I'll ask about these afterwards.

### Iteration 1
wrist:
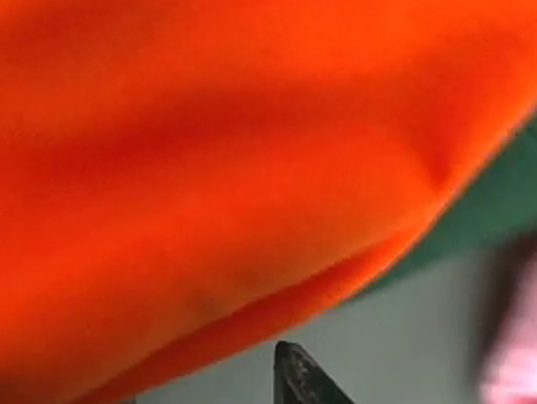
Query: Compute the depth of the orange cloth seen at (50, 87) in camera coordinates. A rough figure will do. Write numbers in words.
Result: Nine centimetres
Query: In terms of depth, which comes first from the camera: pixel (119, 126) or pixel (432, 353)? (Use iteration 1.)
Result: Pixel (119, 126)
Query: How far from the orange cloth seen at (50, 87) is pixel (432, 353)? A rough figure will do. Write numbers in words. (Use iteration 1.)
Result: Twelve centimetres

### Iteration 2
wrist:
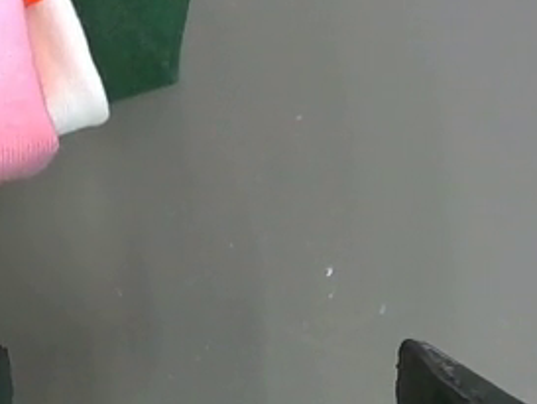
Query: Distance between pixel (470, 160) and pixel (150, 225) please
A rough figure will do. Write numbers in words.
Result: Eleven centimetres
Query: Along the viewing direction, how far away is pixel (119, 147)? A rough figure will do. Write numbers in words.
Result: Twenty centimetres
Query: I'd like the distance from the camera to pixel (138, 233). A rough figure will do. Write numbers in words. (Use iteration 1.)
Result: Eight centimetres
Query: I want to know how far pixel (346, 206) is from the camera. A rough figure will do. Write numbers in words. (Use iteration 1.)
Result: Eight centimetres
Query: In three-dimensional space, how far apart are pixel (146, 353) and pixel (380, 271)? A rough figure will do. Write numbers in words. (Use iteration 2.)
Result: Eight centimetres
